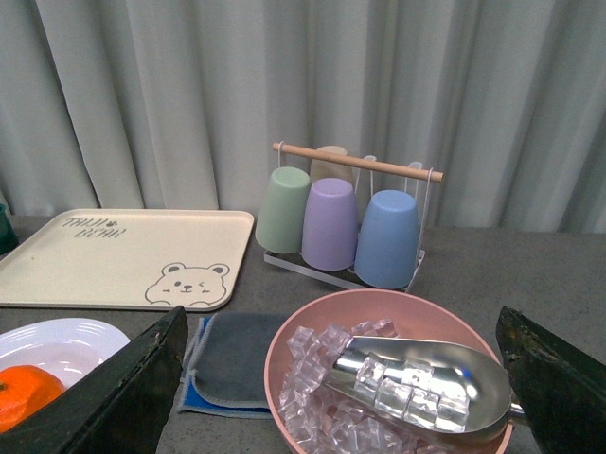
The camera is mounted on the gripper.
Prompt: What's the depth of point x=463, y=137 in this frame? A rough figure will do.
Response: Point x=463, y=137 sits about 67 cm away.

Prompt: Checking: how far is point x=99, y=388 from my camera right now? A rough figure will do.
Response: It's 7 cm away.

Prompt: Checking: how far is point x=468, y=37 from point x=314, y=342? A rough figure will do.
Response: Close to 53 cm.

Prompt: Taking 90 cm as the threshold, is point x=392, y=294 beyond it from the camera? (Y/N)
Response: N

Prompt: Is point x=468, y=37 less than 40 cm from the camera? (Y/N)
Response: N

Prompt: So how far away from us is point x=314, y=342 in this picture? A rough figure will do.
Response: It's about 36 cm away.

